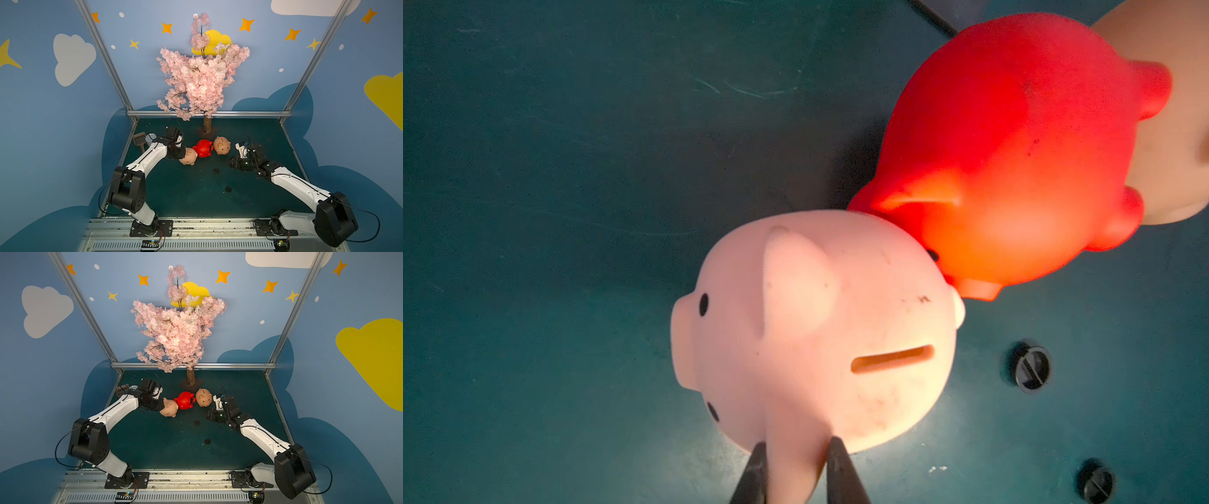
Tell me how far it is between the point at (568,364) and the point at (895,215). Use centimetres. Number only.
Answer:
18.8
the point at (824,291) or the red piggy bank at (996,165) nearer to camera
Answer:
point at (824,291)
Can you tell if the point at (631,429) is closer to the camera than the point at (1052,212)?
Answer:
No
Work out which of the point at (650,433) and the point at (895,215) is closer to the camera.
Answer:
point at (895,215)
